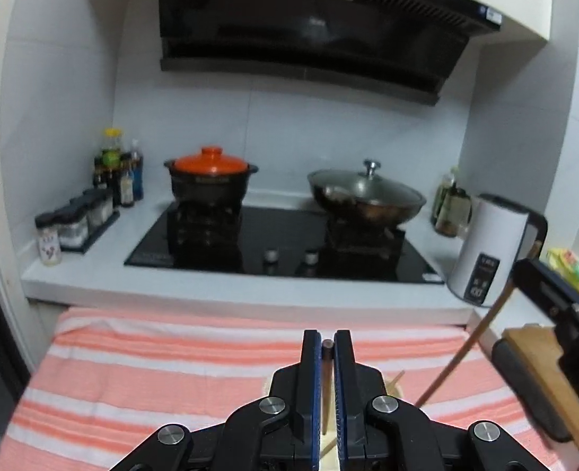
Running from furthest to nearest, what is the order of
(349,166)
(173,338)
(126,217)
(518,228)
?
(349,166)
(126,217)
(518,228)
(173,338)

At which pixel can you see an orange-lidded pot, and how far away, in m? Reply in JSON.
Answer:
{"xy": [210, 176], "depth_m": 0.747}

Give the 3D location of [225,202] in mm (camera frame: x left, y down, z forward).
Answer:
(160, -83, 810)

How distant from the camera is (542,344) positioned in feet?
1.610

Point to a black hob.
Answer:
[274, 245]

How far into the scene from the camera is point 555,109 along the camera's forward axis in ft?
2.008

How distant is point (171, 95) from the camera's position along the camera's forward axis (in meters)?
0.976

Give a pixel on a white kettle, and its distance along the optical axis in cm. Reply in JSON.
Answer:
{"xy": [491, 253], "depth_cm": 61.0}

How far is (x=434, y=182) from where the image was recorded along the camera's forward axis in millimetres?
1146

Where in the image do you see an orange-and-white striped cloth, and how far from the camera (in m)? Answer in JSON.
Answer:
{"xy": [141, 383], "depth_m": 0.444}

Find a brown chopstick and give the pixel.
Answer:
(325, 399)

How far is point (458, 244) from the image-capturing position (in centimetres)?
101.4

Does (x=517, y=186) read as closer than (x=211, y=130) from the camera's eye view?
Yes

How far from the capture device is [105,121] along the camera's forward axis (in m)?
0.913

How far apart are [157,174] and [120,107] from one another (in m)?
0.282

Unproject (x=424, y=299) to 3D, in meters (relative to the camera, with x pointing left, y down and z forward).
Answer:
(-0.296, 0.140, 0.666)

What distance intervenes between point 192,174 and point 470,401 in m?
0.749

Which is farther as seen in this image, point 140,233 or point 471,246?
point 140,233

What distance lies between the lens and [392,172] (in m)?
1.129

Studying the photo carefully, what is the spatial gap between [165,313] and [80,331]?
18.1 centimetres

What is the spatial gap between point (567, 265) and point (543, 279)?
79.4cm

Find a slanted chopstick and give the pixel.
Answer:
[465, 349]

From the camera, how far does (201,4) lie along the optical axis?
0.700 metres
